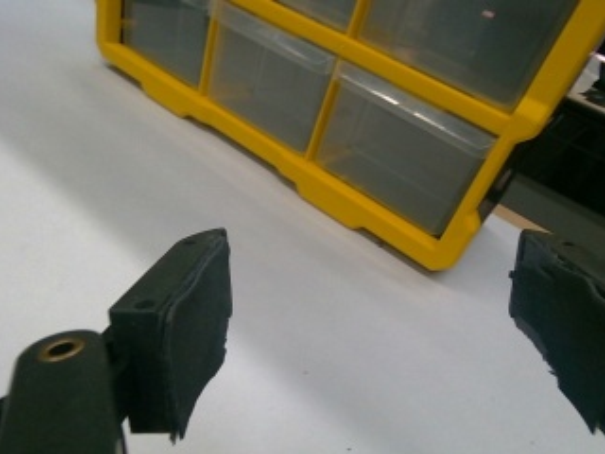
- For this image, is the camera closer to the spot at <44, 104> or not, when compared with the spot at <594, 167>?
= yes
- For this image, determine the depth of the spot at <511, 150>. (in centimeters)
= 23
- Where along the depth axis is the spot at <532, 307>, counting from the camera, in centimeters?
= 9
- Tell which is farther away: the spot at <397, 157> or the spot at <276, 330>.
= spot at <397, 157>
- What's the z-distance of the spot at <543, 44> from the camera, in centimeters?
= 21
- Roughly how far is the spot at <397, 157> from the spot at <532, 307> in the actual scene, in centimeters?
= 20
